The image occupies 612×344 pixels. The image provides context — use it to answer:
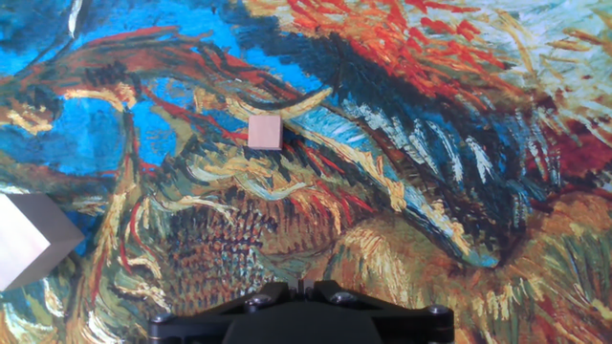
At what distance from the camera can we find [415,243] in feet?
1.378

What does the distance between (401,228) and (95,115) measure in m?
0.319

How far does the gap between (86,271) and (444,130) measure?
374 mm

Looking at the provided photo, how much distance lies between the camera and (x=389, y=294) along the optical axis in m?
0.418

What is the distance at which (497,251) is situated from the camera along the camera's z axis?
0.420 meters

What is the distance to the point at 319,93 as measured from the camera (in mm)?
428

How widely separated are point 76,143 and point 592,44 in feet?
1.697

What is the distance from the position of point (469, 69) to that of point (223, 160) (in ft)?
0.849

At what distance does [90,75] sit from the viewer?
0.426 metres

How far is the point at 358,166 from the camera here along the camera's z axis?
0.424 meters

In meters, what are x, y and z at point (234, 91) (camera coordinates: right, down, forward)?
(-0.073, -0.076, 0.428)

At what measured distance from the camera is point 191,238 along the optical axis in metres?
0.421

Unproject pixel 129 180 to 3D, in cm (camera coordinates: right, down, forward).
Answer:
(-17.6, 1.2, 42.4)

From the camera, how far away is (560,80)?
0.426 meters

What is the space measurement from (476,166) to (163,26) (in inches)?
13.34

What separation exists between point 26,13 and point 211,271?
12.44 inches

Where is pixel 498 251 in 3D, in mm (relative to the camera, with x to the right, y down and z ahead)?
(184, 81, 420)

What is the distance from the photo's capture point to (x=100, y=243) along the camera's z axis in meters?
0.421
